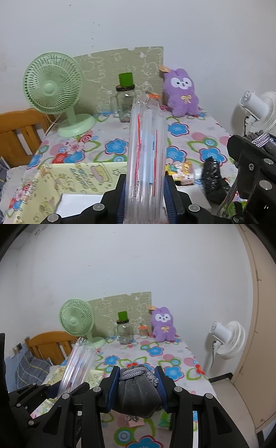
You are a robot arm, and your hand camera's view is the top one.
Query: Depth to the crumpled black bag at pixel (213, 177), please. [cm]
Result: 26.5 centimeters
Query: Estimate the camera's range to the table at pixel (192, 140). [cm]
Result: 44.7 centimeters
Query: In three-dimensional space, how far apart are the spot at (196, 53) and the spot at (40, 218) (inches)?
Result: 31.5 inches
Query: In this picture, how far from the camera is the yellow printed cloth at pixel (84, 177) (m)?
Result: 0.256 meters
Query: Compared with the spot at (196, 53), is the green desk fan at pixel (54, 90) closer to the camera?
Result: yes
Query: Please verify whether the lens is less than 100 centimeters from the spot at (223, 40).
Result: yes
